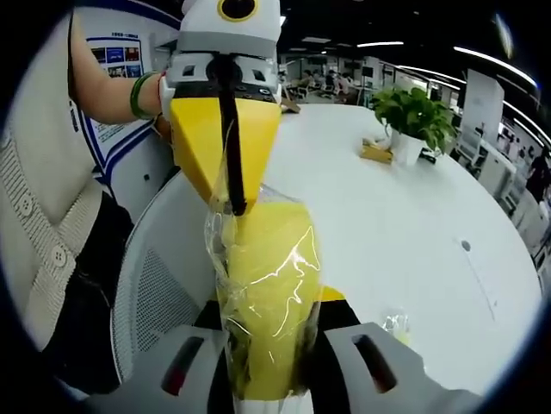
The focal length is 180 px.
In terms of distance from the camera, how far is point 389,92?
0.499 meters

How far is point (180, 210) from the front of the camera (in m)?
0.299

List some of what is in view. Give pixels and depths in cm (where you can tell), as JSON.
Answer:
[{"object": "clear plastic bag", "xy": [225, 250]}, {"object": "yellow silicone block", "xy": [265, 302], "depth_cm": 6.1}, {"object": "potted plant", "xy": [406, 121], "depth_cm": 45.5}, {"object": "white table", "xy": [413, 224], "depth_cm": 36.9}, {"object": "white mesh chair", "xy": [151, 302]}]

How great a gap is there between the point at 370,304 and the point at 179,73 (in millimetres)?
372

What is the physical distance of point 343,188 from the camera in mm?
496

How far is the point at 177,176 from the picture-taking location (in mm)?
312

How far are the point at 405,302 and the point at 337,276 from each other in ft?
0.494

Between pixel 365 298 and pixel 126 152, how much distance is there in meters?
1.976

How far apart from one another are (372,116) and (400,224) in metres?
1.276

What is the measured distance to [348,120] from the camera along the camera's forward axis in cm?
107.3

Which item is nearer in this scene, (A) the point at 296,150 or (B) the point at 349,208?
(B) the point at 349,208

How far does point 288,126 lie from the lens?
96.4 cm

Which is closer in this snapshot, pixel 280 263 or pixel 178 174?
pixel 280 263

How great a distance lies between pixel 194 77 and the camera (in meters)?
0.073

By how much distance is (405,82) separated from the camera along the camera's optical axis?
3.447 metres

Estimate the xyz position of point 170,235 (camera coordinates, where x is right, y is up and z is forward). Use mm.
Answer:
(-179, -53, 265)

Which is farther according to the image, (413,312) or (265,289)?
(413,312)

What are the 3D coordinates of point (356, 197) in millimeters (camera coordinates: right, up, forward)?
(219, 18, 463)
